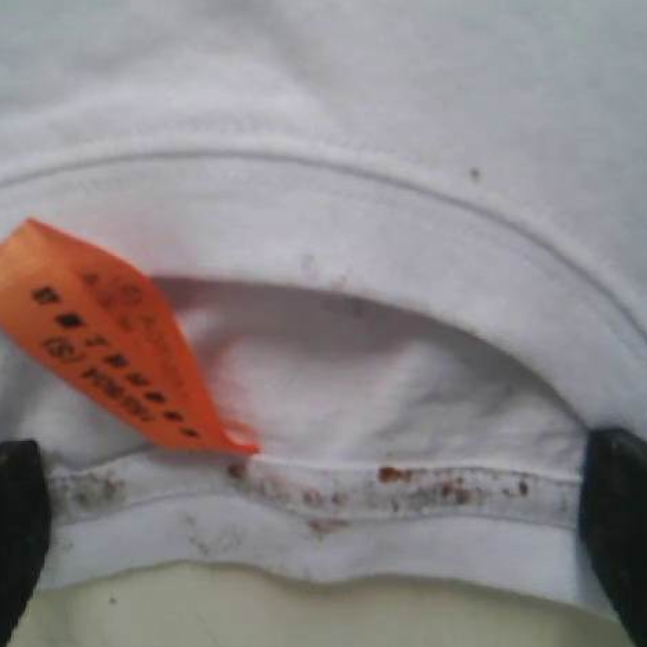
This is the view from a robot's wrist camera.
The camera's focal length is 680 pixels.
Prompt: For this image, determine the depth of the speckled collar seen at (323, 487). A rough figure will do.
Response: 12cm.

